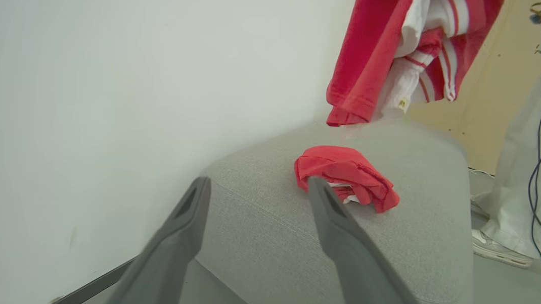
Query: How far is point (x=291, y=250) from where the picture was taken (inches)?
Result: 15.8
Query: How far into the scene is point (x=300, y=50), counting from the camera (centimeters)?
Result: 85.9
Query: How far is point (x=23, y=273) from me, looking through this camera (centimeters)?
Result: 41.3
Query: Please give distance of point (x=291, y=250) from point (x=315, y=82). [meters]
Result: 0.803
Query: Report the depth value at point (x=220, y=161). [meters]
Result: 0.565
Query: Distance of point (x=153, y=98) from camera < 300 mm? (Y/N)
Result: N.
